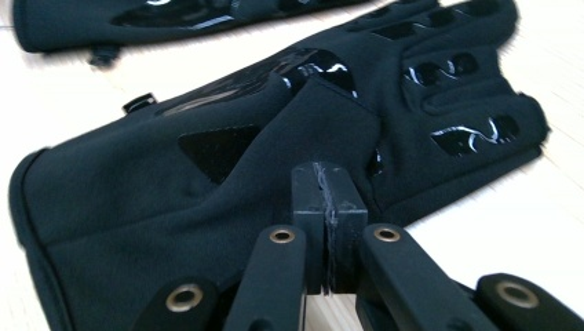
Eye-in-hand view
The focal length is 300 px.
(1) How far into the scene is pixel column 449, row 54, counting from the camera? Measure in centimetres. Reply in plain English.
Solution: Looks like 13.6 centimeters.
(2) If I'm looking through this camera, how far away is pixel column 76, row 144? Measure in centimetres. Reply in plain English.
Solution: 11.4 centimeters from the camera.
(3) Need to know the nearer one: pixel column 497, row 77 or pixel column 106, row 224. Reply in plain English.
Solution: Pixel column 106, row 224 is closer to the camera.
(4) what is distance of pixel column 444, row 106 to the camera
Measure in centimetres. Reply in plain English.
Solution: 11.6 centimeters or so.
